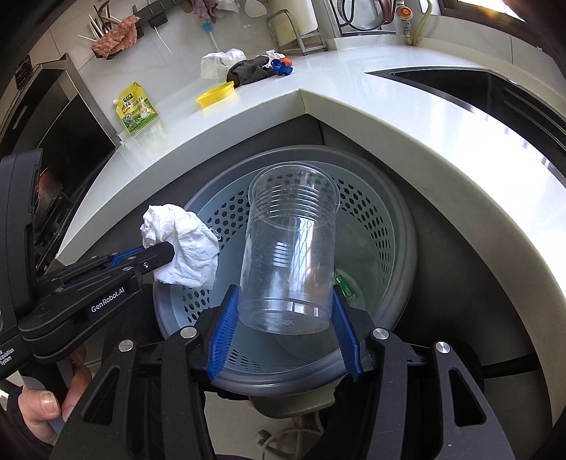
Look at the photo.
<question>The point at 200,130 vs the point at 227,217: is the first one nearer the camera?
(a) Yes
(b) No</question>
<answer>(a)</answer>
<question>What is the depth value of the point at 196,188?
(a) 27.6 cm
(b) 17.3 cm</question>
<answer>(a)</answer>
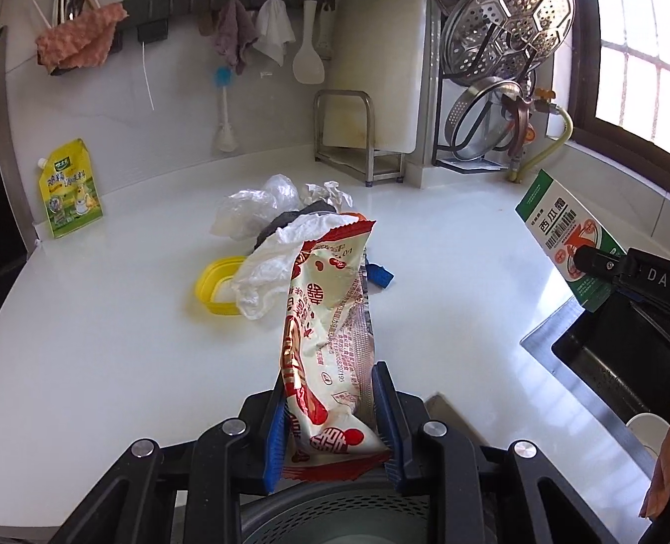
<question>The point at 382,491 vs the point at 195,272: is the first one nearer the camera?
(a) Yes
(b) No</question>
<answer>(a)</answer>
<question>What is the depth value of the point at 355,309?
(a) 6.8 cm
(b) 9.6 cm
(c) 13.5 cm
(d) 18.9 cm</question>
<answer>(c)</answer>
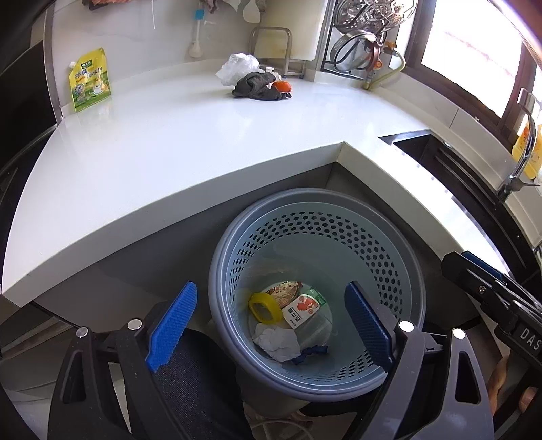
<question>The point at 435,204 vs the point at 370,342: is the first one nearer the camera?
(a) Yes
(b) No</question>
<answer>(b)</answer>
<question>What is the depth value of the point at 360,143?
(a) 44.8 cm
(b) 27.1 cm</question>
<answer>(b)</answer>
